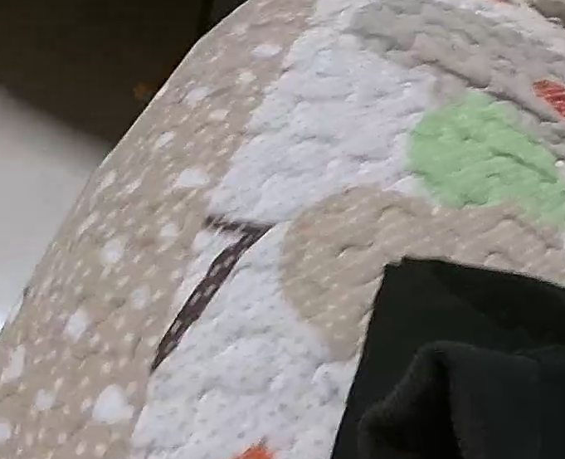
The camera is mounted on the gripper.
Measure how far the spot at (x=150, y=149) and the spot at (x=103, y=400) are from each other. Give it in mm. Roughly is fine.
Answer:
115 millimeters
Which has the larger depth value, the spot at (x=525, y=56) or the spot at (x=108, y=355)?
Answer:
The spot at (x=525, y=56)
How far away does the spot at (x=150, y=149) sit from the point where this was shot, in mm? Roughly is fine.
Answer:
226 millimeters
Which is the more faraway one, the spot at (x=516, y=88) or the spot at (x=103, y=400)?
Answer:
The spot at (x=516, y=88)
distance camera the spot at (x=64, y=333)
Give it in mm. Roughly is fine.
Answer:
174 millimeters
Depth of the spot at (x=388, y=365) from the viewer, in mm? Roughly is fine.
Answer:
148 millimeters
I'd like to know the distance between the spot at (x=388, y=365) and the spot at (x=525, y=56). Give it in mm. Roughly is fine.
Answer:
245 millimeters
